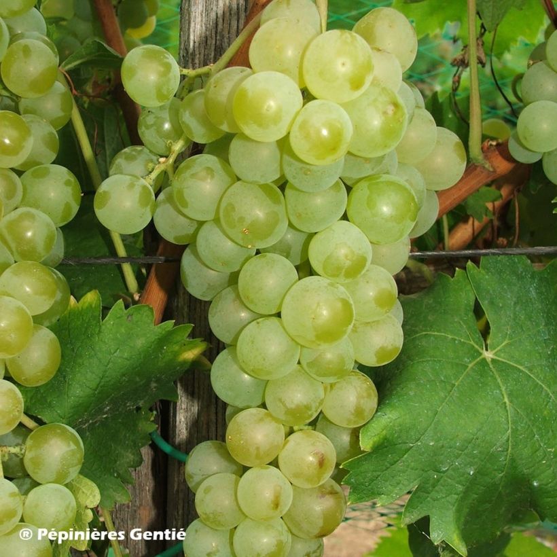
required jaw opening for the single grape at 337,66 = 1.7 centimetres
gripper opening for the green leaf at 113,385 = 5.6 centimetres
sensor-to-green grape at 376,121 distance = 24.4 centimetres
